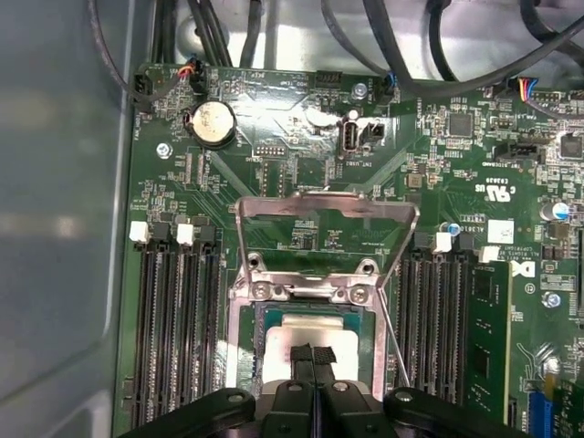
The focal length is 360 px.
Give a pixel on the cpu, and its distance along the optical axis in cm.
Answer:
[290,331], 16.5 cm

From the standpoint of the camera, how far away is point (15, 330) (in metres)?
0.109

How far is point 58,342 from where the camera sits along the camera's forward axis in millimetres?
131

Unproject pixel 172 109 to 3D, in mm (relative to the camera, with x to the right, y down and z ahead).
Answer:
(-59, -56, 178)

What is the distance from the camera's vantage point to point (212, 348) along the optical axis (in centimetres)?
17.3

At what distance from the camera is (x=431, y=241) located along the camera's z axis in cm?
16.8

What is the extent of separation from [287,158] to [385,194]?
5.2 cm

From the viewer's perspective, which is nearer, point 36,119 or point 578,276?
point 36,119

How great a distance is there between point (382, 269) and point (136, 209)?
124mm

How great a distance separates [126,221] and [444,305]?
0.161 m

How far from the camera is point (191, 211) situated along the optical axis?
17.7cm

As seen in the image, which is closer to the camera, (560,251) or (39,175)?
(39,175)

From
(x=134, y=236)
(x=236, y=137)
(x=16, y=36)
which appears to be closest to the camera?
(x=16, y=36)

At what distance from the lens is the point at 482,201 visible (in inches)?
7.12

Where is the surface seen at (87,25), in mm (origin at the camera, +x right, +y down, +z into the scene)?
(-79, -76, 137)

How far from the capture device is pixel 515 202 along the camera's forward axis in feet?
0.594

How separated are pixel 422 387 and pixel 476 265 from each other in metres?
0.065

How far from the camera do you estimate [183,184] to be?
0.177 meters
